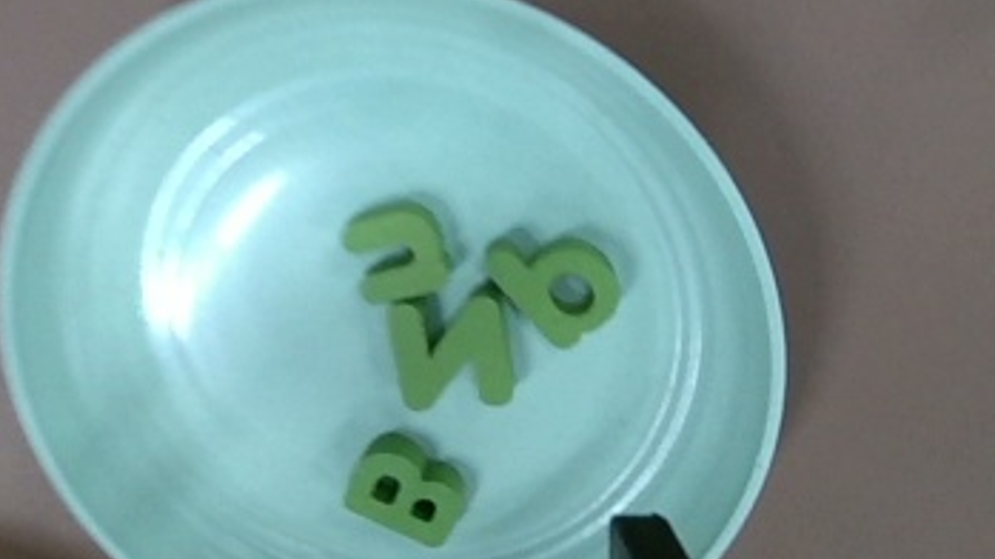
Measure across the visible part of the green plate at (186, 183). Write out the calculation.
Physical size ≈ 18.2 cm
Opposite edges: (102, 547), (674, 107)
Apparent size = sqrt((674 - 102)^2 + (547 - 107)^2) = 722 px
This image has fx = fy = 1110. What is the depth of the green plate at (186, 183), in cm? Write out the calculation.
Depth = focal length * physical size / apparent size = 1110 * 18.2 / 722 = 28.0 cm
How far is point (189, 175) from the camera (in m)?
0.284
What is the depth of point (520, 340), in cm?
28.8
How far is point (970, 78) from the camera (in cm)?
25.5
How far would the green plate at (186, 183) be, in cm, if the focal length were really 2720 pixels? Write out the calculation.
Depth = focal length * physical size / apparent size = 2720 * 18.2 / 722 = 68.6 cm
